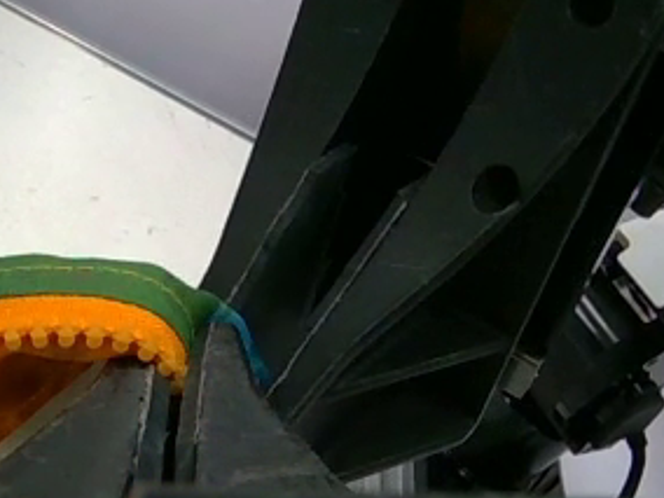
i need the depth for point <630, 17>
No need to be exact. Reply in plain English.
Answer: The estimated depth of point <630, 17> from the camera is 15 centimeters.
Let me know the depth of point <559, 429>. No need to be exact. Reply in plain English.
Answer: Relative to the camera, point <559, 429> sits at a depth of 47 centimeters.
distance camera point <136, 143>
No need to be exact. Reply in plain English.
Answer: Point <136, 143> has a depth from the camera of 58 centimeters.
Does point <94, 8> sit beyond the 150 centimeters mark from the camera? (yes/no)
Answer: No.
